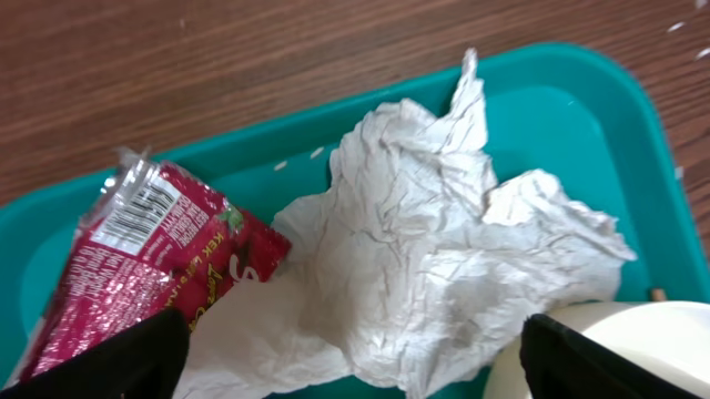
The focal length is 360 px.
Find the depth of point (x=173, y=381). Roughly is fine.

9 cm

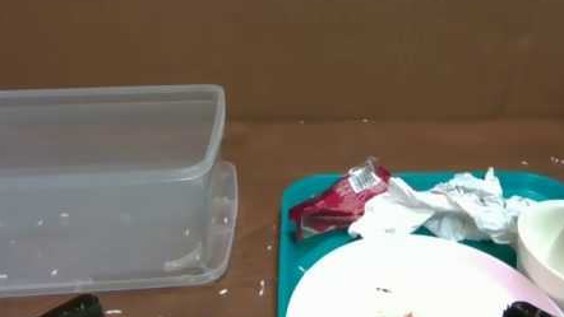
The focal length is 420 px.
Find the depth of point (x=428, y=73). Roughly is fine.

59 cm

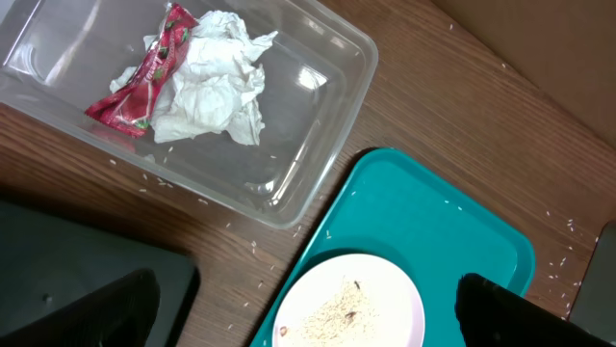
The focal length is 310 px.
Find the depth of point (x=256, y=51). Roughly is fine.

32 cm

